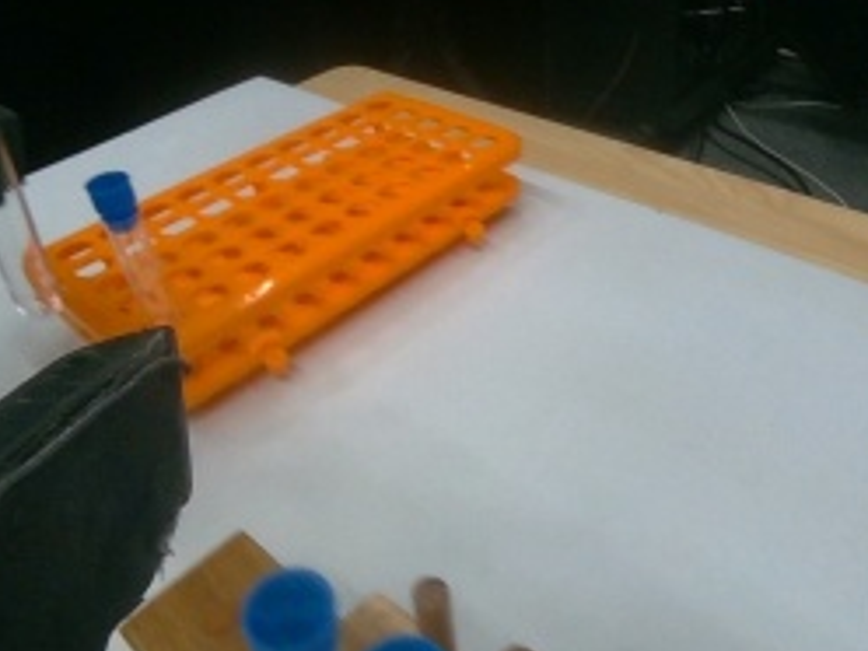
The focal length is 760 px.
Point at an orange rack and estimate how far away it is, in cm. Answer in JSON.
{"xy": [302, 225], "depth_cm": 37.5}
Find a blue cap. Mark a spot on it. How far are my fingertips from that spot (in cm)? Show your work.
Where the fingertips would meet: at (538, 358), depth: about 11.2 cm
Blue cap: at (292, 621), depth: about 12.9 cm
Ahead = object depth - fingertip depth = 12.9 - 11.2 = 1.7 cm
Right of the fingertips: about -4.1 cm
Down from the fingertips: about 4.6 cm
Distance = sqrt(ahead^2 + right^2 + down^2) = sqrt(1.7^2 + (-4.1)^2 + 4.6^2) = 6.4 cm
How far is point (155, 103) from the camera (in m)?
1.238
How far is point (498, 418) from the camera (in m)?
0.330
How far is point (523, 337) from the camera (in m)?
0.370
